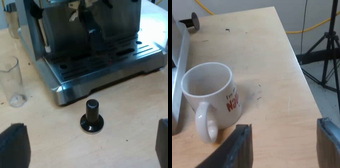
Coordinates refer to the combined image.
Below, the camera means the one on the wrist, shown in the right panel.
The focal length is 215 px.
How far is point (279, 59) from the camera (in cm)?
53.4
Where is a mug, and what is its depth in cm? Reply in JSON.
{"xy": [210, 95], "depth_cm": 32.8}
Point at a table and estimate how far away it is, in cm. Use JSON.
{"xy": [269, 70], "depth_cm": 50.6}
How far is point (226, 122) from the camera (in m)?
0.39
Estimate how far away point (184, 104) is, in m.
0.44
